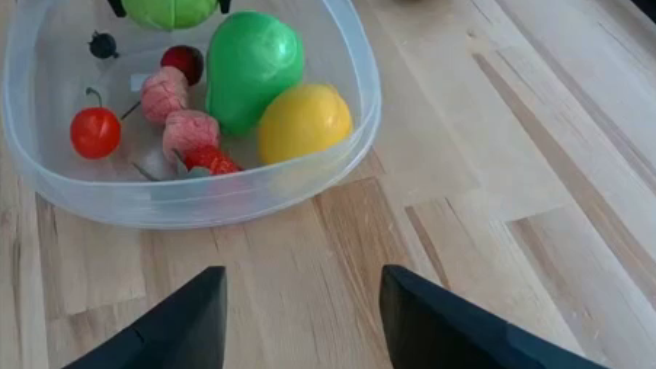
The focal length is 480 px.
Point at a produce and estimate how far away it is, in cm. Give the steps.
Location: (253, 53)
Edge pixels: (206, 106), (287, 25)
Size in the image = sqrt((287 - 206)**2 + (106 - 25)**2) = 115 px
Real size ~ 5.7 cm
Depth = focal length * real size / size in the image = 480 * 5.7 / 115 = 23.8 cm
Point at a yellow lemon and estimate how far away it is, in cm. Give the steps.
Location: (306, 122)
Edge pixels: (257, 132), (348, 107)
Size in the image = sqrt((348 - 257)**2 + (132 - 107)**2) = 94 px
Real size ~ 4.4 cm
Depth = focal length * real size / size in the image = 480 * 4.4 / 94 = 22.5 cm
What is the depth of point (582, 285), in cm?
22.2
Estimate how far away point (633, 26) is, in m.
0.322
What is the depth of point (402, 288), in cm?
9.2
